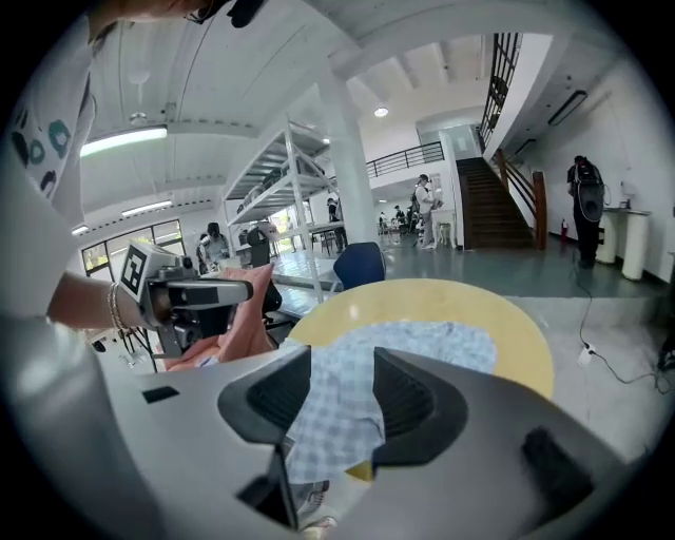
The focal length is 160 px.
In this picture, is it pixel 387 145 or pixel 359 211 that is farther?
pixel 387 145

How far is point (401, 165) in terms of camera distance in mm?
5552

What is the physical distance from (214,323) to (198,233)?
5550mm

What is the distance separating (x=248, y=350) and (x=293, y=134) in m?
1.56

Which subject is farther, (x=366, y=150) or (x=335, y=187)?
(x=366, y=150)

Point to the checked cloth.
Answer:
(334, 417)

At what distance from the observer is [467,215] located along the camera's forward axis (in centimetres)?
220.1

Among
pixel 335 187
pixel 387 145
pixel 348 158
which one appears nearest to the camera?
pixel 348 158

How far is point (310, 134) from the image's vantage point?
1.16 metres

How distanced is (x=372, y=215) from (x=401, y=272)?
0.97m

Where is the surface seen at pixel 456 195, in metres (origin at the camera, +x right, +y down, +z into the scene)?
(2.015, -1.297, 2.274)

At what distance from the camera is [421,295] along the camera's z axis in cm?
48.7

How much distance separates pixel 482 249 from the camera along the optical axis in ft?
7.22

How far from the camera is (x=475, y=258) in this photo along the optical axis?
1904 mm

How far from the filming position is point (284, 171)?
126.9 cm

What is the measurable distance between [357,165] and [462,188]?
2.12 metres

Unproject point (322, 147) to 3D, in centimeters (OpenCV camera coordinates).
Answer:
(-18.9, -127.7, 141.2)

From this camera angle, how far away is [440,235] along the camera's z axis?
311.1cm
